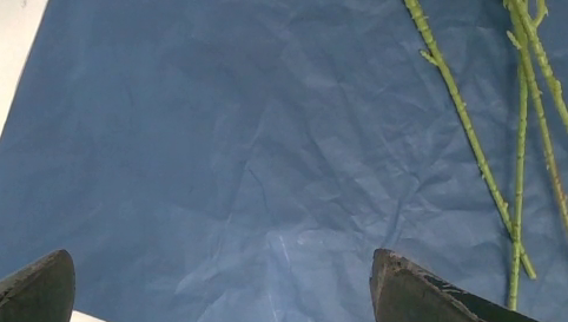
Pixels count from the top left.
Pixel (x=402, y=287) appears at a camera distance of 12.5 cm.
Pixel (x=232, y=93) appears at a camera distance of 33.0 cm.
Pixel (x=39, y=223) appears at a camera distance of 29.6 cm.
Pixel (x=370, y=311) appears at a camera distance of 36.1 cm.
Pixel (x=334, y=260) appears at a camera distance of 35.1 cm.
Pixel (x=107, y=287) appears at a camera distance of 30.7 cm.
